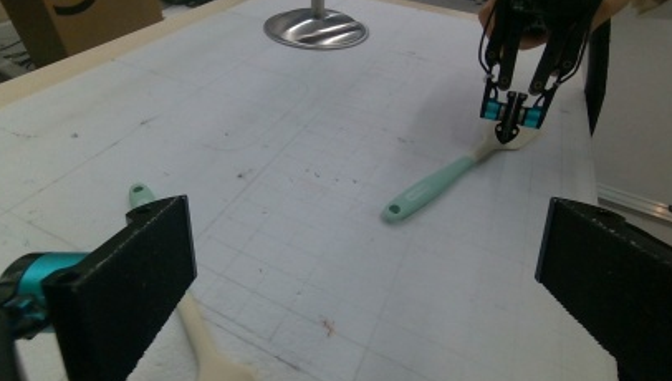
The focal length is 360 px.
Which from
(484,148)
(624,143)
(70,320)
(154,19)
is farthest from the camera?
(154,19)

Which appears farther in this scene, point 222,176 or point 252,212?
point 222,176

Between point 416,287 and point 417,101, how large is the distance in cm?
22.6

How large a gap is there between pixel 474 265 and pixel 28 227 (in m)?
0.290

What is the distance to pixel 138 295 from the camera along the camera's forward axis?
2.76 inches

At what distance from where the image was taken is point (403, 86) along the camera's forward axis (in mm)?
403

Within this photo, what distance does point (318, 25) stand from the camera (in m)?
0.505

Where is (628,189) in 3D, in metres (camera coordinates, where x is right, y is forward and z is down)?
(1.018, 1.260, -0.003)

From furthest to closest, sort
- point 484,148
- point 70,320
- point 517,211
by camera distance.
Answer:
point 484,148 → point 517,211 → point 70,320

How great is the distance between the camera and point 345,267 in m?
0.224

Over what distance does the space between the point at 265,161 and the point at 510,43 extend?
0.693ft

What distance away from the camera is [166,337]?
0.184 m

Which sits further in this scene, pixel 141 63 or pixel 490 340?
pixel 141 63

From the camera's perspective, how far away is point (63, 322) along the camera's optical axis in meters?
0.054

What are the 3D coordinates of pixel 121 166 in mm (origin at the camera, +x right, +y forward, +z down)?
(-168, 277, -19)

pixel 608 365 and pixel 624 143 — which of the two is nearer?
pixel 608 365

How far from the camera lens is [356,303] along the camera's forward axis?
20.7 centimetres

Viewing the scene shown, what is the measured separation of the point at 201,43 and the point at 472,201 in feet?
1.241

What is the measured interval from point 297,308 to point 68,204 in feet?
0.587

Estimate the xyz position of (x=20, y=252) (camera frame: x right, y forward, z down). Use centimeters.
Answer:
(-19.3, 21.5, 3.8)

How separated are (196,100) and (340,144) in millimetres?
155

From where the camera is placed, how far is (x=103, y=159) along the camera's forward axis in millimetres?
281

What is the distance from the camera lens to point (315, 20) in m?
0.516
